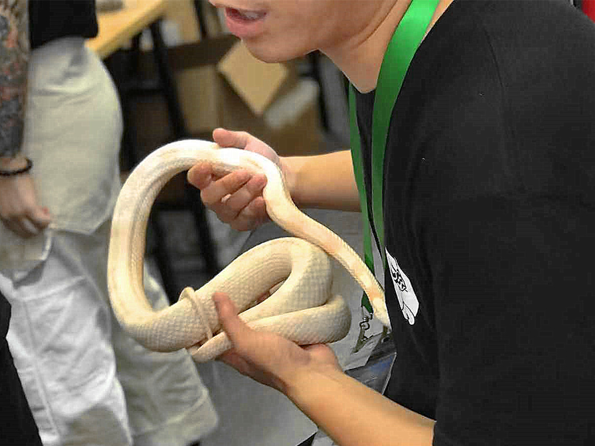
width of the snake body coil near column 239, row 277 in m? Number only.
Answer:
0.31
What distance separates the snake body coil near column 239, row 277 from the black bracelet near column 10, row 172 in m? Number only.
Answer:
0.46
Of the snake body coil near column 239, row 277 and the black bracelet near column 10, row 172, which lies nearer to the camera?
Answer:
snake body coil
